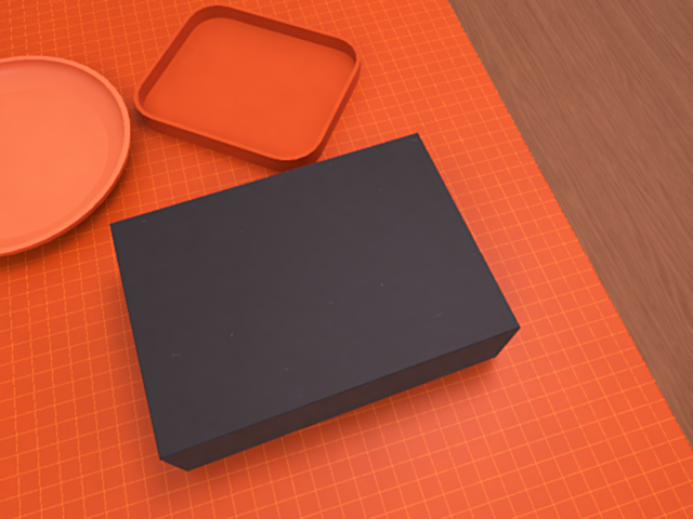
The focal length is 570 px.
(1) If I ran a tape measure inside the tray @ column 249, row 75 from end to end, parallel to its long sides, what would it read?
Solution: Around 17.8 centimetres
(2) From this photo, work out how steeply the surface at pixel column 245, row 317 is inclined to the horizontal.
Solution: Around 0°
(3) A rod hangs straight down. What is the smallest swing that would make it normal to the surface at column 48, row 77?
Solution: Around 29°
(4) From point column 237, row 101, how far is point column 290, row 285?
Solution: Around 24.0 centimetres
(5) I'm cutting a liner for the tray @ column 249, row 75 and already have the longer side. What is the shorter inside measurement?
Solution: Around 15.1 centimetres
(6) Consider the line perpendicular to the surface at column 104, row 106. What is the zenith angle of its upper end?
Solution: Around 26°
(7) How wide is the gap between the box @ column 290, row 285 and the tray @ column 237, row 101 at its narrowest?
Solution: Around 4.4 centimetres
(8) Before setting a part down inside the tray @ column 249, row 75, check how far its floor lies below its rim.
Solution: Around 1.5 centimetres
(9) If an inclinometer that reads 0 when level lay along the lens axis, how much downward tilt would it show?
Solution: Around 64°
